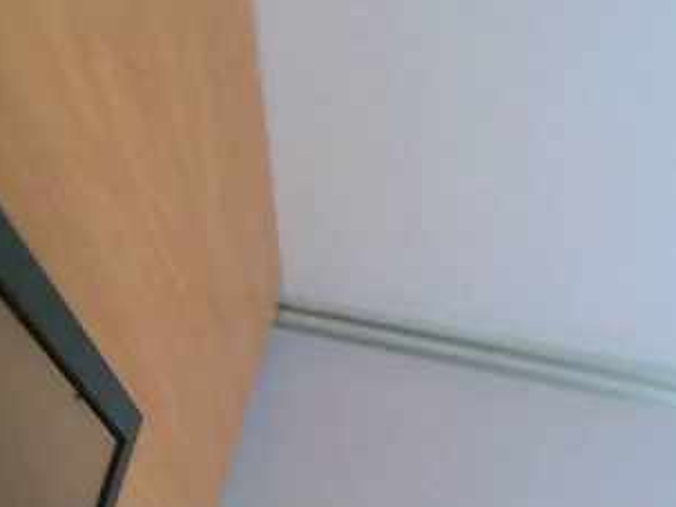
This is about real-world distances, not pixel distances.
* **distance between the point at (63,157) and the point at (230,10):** 0.24 meters
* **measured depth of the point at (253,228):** 0.74 meters
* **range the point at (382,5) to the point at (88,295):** 0.30 meters
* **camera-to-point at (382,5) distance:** 0.60 meters
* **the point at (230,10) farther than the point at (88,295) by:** 0.16 meters
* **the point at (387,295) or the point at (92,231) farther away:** The point at (387,295)
